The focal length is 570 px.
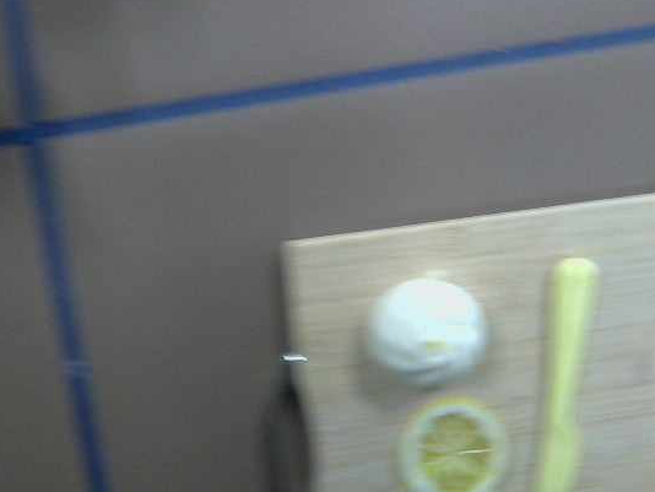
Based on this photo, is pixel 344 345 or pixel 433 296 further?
pixel 344 345

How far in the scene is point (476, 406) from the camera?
12.87 inches

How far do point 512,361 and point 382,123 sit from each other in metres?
0.157

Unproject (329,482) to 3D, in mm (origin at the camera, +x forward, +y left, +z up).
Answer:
(331, -1, -135)

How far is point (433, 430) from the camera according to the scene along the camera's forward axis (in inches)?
12.80

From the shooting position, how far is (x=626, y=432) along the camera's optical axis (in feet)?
1.096

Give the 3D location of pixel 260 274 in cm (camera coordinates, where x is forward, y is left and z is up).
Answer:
(33.4, 3.9, -1.6)

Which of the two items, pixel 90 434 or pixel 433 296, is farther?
pixel 90 434

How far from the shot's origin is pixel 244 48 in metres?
0.323

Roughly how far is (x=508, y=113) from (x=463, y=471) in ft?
0.685

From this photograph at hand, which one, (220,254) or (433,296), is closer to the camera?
(433,296)

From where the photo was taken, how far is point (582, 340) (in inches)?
12.86

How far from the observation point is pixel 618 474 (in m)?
0.336

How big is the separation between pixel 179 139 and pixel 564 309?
0.239 metres

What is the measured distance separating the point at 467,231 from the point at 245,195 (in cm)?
12.9

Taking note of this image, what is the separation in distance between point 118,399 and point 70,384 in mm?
28

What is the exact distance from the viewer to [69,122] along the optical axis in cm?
32.2

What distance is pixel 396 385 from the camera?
12.85 inches

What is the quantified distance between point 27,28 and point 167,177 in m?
0.110

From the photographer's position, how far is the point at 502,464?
1.073ft

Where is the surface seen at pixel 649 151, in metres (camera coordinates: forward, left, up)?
(0.337, -0.195, 0.057)
